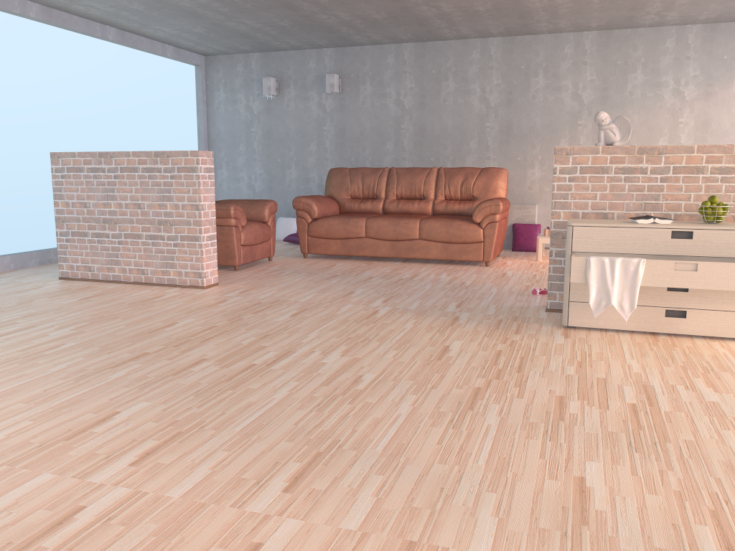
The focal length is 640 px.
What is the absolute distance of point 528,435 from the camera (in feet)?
7.15

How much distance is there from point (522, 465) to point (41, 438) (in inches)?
62.6

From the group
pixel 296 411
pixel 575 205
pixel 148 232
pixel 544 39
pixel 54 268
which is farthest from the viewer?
pixel 544 39

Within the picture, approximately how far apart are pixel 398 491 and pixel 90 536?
80 centimetres

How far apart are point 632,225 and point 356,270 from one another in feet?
9.54

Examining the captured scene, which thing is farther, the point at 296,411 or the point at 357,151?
the point at 357,151

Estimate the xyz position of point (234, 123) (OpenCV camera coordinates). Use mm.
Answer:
(-1816, -2080, 8680)

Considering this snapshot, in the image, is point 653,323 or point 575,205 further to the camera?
point 575,205

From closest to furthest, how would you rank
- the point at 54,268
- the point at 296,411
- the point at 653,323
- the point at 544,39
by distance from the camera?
the point at 296,411 < the point at 653,323 < the point at 54,268 < the point at 544,39

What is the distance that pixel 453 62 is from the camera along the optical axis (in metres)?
7.65

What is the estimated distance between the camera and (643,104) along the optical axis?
23.2 ft

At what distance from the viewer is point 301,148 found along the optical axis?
8424 millimetres

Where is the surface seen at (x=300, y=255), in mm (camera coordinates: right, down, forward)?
(-741, -226, 7031)

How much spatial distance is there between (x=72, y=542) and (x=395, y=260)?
519 cm

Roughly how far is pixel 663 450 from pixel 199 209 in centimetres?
373

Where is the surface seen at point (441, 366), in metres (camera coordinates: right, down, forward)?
(0.34, 0.42, 2.95)

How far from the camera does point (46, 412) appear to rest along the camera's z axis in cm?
238

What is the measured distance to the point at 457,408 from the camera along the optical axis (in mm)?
2428

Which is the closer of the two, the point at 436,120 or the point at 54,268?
the point at 54,268

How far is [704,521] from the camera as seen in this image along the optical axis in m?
1.64

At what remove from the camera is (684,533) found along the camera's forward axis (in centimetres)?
158

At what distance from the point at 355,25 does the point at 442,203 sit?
2142mm

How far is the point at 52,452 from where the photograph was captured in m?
2.04
